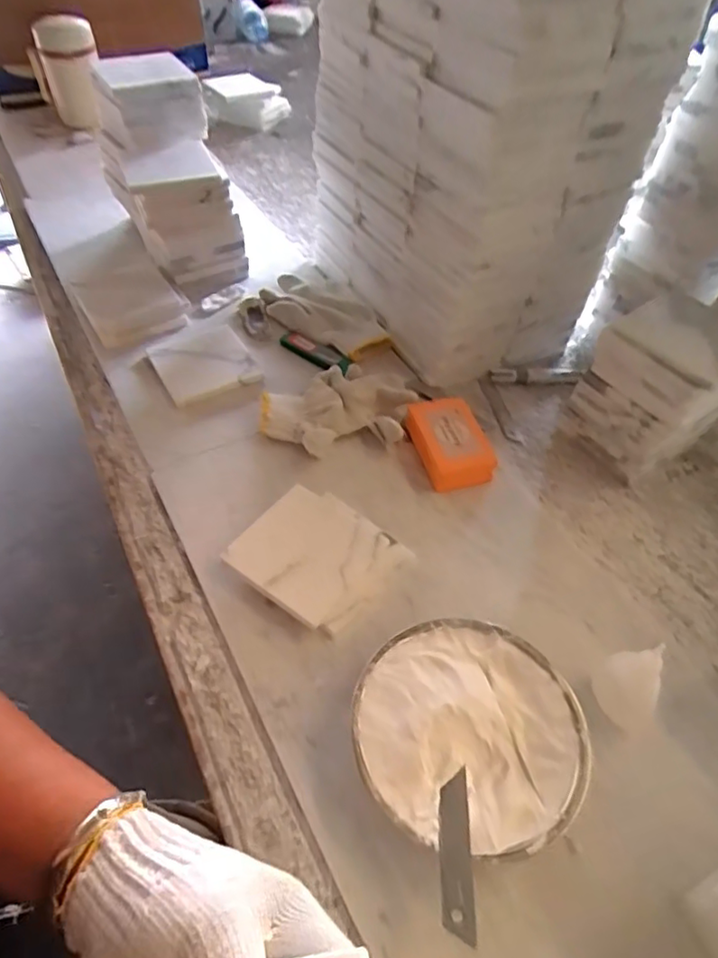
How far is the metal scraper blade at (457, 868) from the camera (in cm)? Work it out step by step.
Opposite edges: (461, 768), (471, 947)
True span ~ 10.2 cm
Span in the image = sqrt((471 - 461)**2 + (947 - 768)**2) = 179 px
Focal length ~ 600 px
Depth = focal length * true span / span in the image = 600 * 10.2 / 179 = 34.2 cm
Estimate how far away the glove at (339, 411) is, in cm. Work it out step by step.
Opposite edges: (260, 427), (419, 398)
True span ~ 16.5 cm
Span in the image = sqrt((419 - 260)**2 + (427 - 398)**2) = 162 px
Depth = focal length * true span / span in the image = 600 * 16.5 / 162 = 61.1 cm
